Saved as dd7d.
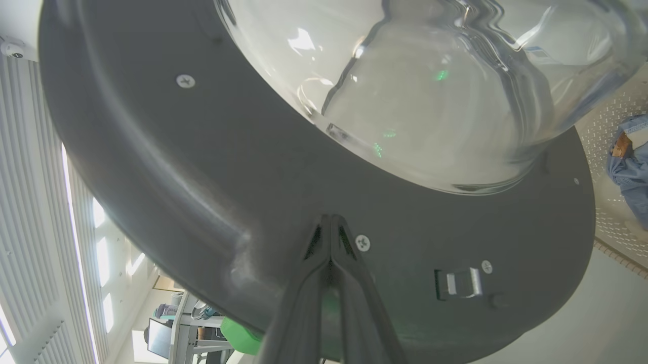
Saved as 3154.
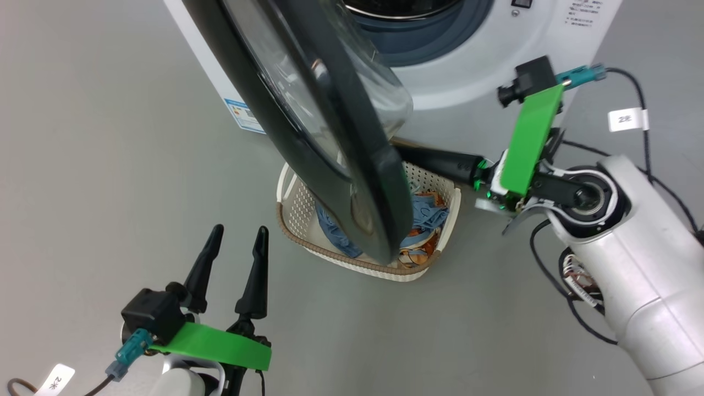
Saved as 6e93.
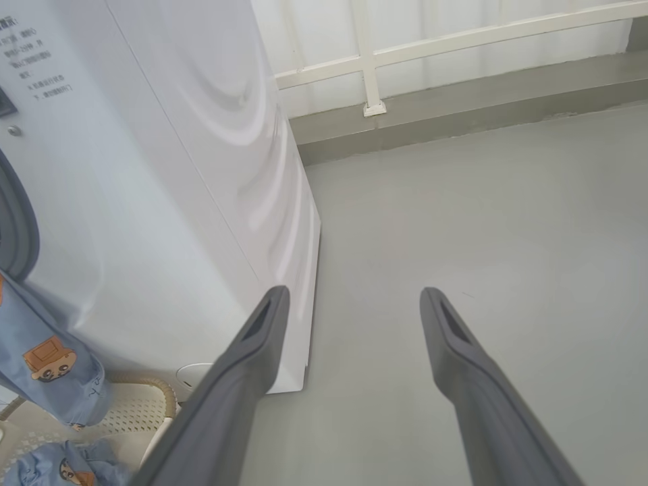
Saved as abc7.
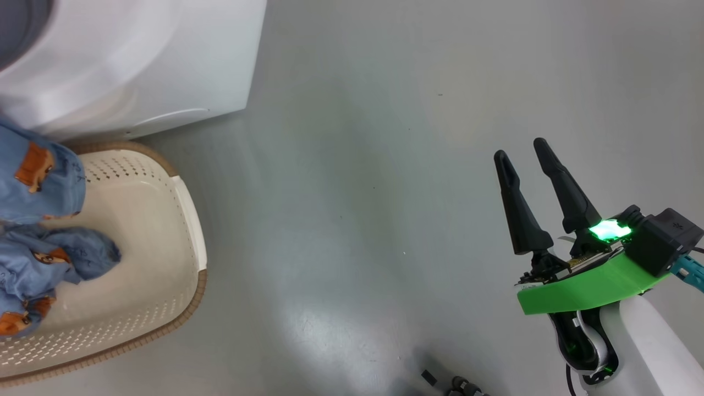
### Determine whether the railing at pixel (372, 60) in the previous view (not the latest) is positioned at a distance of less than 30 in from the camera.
No

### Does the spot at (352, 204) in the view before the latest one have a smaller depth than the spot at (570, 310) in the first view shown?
No

